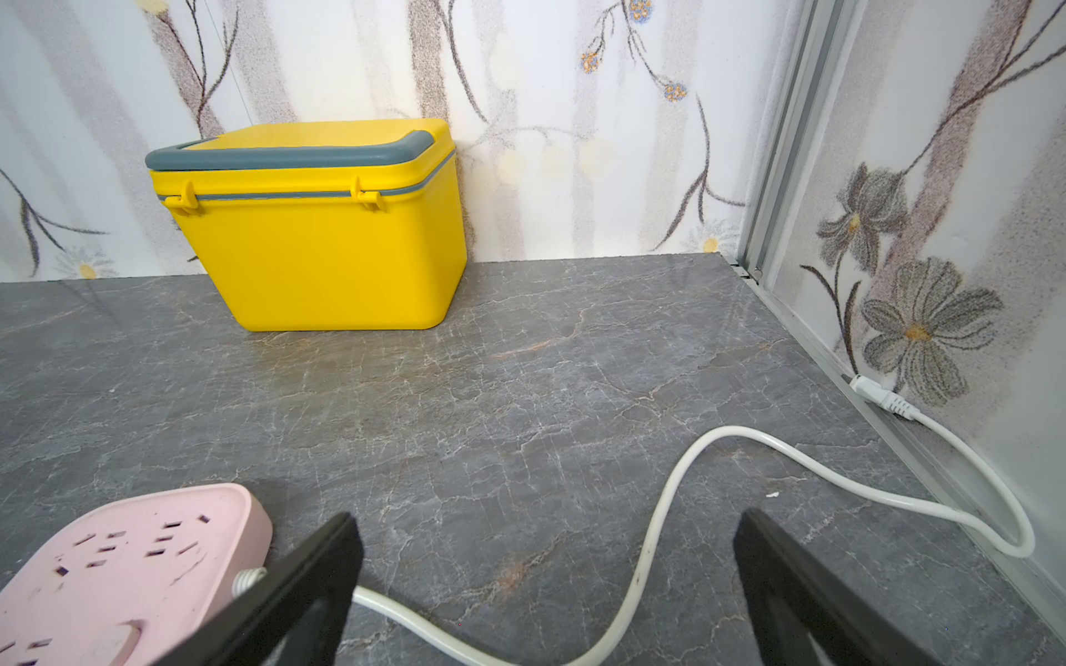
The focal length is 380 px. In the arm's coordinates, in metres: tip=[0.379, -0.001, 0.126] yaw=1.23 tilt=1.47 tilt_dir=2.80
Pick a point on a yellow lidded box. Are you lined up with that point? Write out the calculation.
Yellow lidded box: pixel (316, 230)
Where the gripper would land if it went straight down: below the picture
Error right in the picture ~ -0.187 m
Error up in the picture ~ 0.246 m
Picture right, in the arm's axes = (cos(yaw), sin(yaw)) = (cos(1.23), sin(1.23)) = (0.334, 0.942)
Picture up, in the arm's axes = (-sin(yaw), cos(yaw)) = (-0.942, 0.334)
Move = error right * picture right + error up * picture up = -0.187 * (0.334, 0.942) + 0.246 * (-0.942, 0.334) = (-0.294, -0.094) m
Target = tip + move = (0.379, -0.001) + (-0.294, -0.094) = (0.085, -0.095) m
Distance to move = sqrt((-0.294)**2 + (-0.094)**2) = 0.309 m
Lined up (within 0.02 m)? 0.309 >= 0.02, so no
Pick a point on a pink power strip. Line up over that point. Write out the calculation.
Pink power strip: pixel (124, 567)
Where the gripper would land if it went straight down: below the picture
Error right in the picture ~ -0.202 m
Error up in the picture ~ 0.039 m
Picture right, in the arm's axes = (cos(yaw), sin(yaw)) = (cos(1.23), sin(1.23)) = (0.334, 0.942)
Picture up, in the arm's axes = (-sin(yaw), cos(yaw)) = (-0.942, 0.334)
Move = error right * picture right + error up * picture up = -0.202 * (0.334, 0.942) + 0.039 * (-0.942, 0.334) = (-0.104, -0.177) m
Target = tip + move = (0.379, -0.001) + (-0.104, -0.177) = (0.275, -0.178) m
Distance to move = sqrt((-0.104)**2 + (-0.177)**2) = 0.205 m
Lined up before moving (within 0.02 m)? 0.205 >= 0.02, so no
